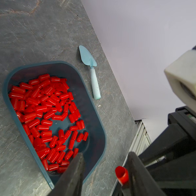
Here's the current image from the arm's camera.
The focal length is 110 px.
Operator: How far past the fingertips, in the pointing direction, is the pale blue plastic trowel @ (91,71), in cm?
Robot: 32.2 cm.
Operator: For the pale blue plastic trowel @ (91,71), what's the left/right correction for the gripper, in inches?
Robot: 1.7 in left.
